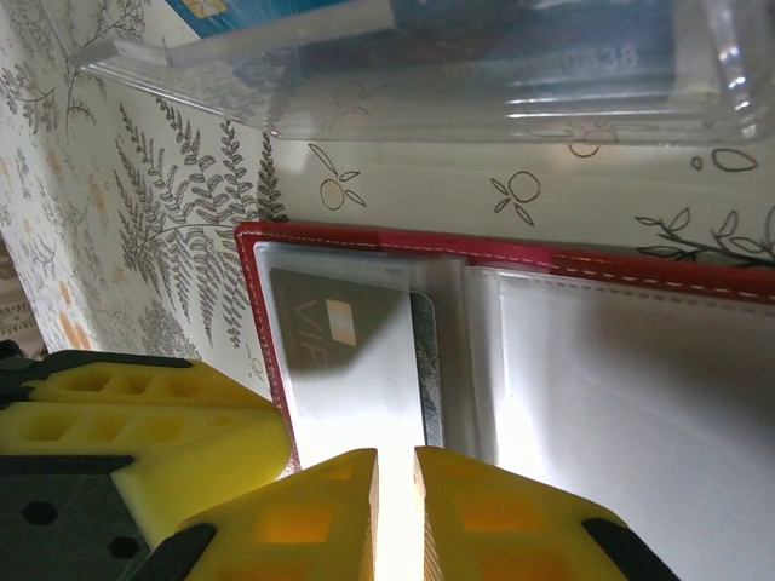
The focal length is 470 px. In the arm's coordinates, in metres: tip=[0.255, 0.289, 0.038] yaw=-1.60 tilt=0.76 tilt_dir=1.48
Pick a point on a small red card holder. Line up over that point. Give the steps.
Small red card holder: pixel (728, 283)
Where the gripper would land: (445, 430)
Error right in the picture ≈ 0.042 m
Error up in the picture ≈ 0.043 m
Picture right, in the arm's axes = (cos(yaw), sin(yaw)) = (cos(-1.60), sin(-1.60)) = (-0.029, -1.000)
Picture up, in the arm's axes = (-sin(yaw), cos(yaw)) = (1.000, -0.029)
Move = error right × picture right + error up × picture up = 0.042 × (-0.029, -1.000) + 0.043 × (1.000, -0.029) = (0.042, -0.043) m
New position = tip + move = (0.255, 0.289) + (0.042, -0.043) = (0.297, 0.246) m
Distance to move = √(0.042² + (-0.043)²) = 0.060 m
Already lined up (within 0.02 m)? 0.060 ≥ 0.02, so no
